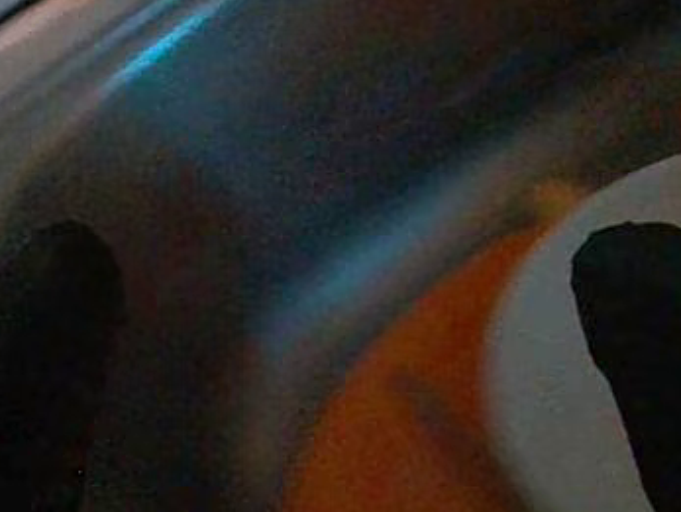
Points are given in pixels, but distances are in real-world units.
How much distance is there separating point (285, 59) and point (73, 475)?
0.272 metres

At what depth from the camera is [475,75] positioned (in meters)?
0.378

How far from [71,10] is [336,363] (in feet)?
0.673

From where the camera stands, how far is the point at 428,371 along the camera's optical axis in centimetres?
34.1

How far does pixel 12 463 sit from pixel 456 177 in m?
0.339

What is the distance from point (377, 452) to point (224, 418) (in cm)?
6.6

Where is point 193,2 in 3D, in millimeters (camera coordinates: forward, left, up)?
(317, 61, 104)

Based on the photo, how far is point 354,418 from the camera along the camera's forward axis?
33.9 cm

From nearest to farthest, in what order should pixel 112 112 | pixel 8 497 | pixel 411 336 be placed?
pixel 8 497 → pixel 112 112 → pixel 411 336

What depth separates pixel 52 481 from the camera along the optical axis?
0.257 feet

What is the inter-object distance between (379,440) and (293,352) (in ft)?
0.201

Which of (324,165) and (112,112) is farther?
(324,165)

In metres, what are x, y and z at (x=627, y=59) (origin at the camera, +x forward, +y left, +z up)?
(0.394, -0.141, 0.097)

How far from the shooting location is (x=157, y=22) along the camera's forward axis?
31.9 centimetres

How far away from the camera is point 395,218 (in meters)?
0.390

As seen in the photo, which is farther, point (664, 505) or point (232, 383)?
point (232, 383)

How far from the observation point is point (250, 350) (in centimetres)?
35.6

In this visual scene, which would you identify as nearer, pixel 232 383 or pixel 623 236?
pixel 623 236

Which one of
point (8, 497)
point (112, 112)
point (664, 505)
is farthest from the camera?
point (112, 112)

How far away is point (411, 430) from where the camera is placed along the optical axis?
32.5 centimetres

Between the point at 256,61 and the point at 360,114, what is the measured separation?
5.8cm

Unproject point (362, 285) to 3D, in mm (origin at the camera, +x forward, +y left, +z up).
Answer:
(382, -10, -14)

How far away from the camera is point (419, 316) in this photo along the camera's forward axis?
0.362 m
